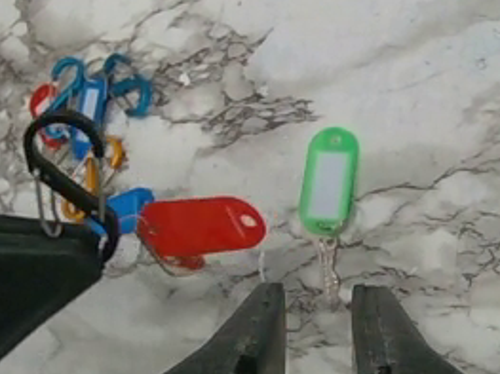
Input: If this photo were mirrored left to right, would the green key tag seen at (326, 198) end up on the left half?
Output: Yes.
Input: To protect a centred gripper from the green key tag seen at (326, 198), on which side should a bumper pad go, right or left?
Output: Right.
